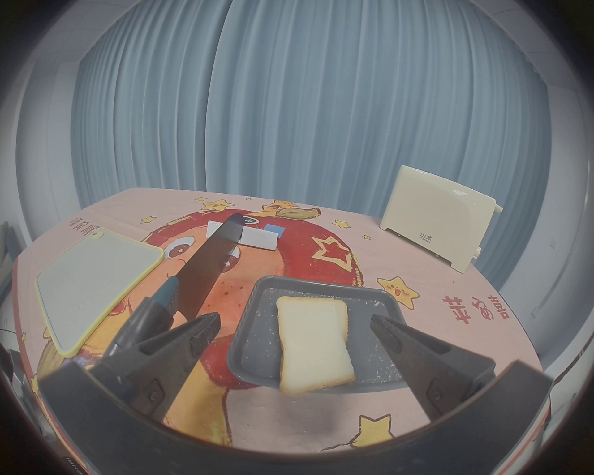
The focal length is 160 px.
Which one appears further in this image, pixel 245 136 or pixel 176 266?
pixel 245 136

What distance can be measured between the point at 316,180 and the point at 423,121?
71.9 centimetres

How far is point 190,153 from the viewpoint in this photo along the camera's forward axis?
0.857 m

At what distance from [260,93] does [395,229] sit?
3.172ft

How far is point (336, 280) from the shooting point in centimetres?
20.0

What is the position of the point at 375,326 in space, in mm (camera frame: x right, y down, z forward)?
(50, 56, 88)

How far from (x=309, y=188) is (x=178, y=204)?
696 mm

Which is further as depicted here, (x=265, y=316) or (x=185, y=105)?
(x=185, y=105)

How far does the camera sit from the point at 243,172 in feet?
2.977

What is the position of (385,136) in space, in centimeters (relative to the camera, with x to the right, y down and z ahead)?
(47.1, -53.9, 70.0)

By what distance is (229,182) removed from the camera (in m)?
0.948

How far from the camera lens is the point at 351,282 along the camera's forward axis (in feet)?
0.652

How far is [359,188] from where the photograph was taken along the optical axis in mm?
886

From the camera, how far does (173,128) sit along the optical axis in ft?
2.584

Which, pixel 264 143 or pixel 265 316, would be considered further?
pixel 264 143

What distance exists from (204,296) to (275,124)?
0.898 m

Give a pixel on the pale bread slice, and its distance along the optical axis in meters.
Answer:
(312, 343), 0.100 meters

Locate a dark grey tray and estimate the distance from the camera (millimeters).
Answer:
(371,308), 159 millimeters

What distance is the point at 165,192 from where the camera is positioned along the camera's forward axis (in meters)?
0.442
